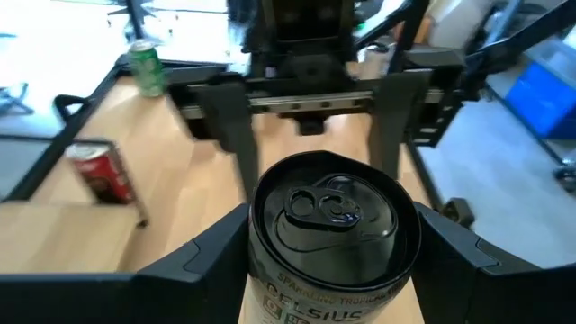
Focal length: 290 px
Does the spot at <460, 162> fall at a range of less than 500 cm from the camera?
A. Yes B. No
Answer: A. Yes
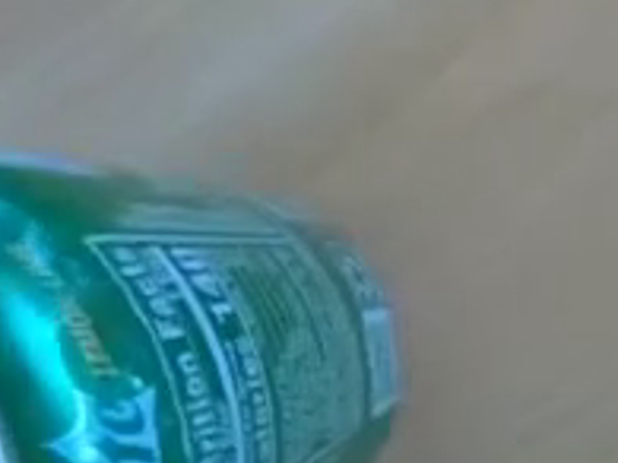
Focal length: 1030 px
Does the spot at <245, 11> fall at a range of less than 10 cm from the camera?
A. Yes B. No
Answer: B. No
